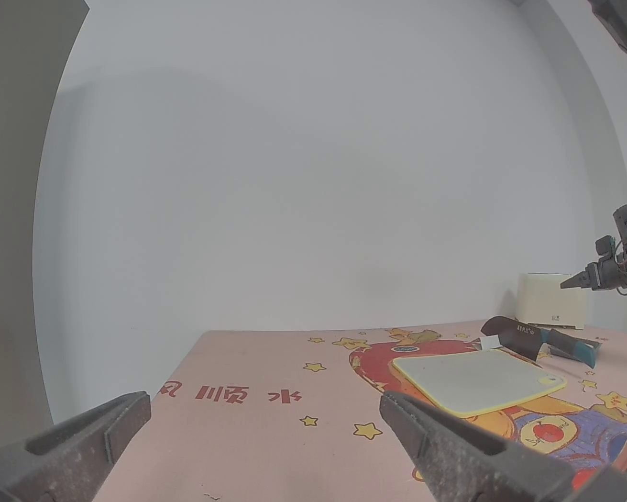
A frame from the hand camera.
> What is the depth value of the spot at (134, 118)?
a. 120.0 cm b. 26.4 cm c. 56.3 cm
c.
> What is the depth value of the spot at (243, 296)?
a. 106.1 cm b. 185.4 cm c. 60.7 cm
c.
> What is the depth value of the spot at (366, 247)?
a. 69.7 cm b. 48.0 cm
a.
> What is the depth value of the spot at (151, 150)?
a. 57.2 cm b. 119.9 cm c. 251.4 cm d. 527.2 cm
a.
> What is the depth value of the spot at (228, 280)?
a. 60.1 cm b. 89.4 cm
a.
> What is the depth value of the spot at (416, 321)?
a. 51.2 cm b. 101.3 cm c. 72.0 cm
c.
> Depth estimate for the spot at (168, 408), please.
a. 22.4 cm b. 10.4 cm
a.
